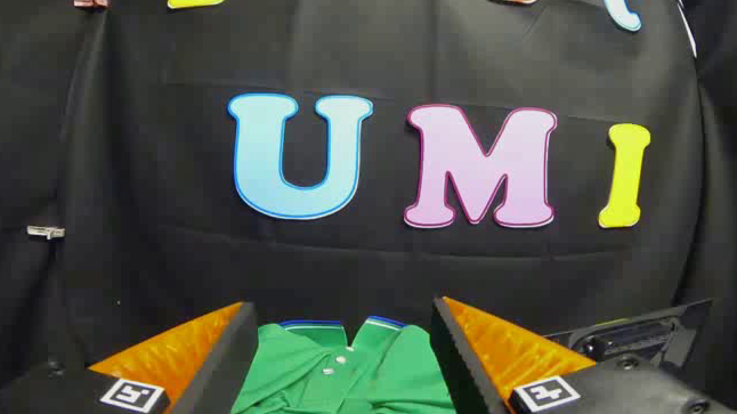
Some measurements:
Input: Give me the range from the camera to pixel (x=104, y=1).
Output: 66.0 cm
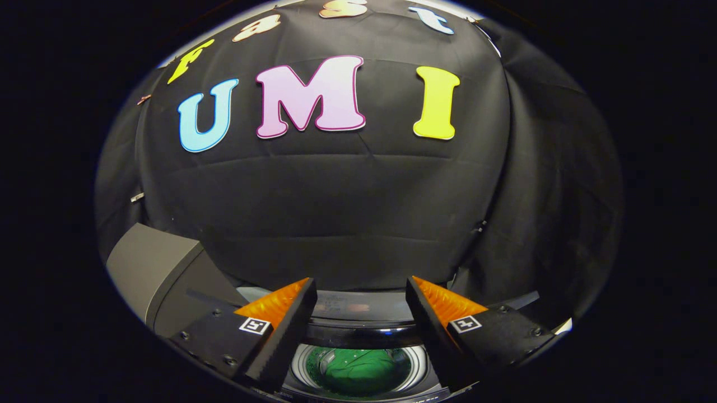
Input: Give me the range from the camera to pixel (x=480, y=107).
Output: 48.9 cm
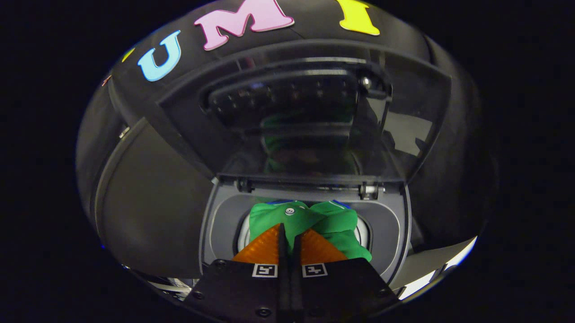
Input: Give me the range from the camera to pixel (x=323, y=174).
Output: 22.2 cm
